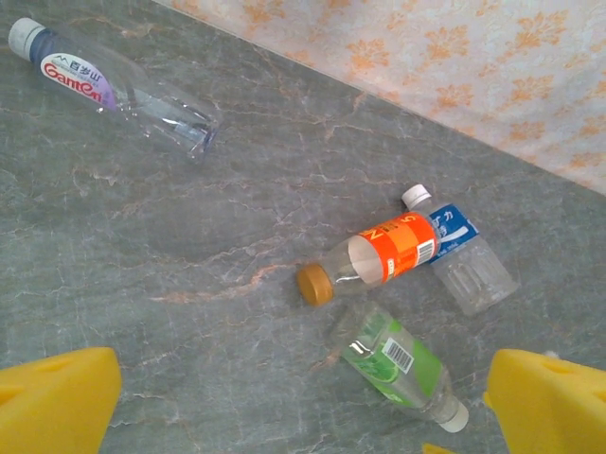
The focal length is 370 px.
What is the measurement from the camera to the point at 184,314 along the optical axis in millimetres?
335

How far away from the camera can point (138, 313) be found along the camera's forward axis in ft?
1.053

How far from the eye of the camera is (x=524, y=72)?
0.461m

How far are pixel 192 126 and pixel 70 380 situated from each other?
0.295m

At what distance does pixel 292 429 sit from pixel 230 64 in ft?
1.283

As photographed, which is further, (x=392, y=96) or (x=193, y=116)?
(x=392, y=96)

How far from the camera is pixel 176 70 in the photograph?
1.298ft

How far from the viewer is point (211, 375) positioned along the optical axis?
331 mm

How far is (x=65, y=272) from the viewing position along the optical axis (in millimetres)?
307

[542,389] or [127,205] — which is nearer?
[542,389]

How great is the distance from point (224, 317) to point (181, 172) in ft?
0.485

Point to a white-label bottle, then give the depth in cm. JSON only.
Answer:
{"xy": [114, 85], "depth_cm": 31.1}

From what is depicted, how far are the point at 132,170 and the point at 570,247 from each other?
64.7 centimetres

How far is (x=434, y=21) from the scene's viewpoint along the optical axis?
41.0 centimetres

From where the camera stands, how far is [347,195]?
1.450ft

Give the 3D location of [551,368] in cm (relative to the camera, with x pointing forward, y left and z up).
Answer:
(7.8, -5.4, -3.0)

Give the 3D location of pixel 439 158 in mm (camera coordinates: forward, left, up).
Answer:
(523, -199, 98)

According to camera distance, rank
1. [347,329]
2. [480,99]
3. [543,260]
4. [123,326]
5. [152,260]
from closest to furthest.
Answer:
[123,326] < [152,260] < [347,329] < [480,99] < [543,260]
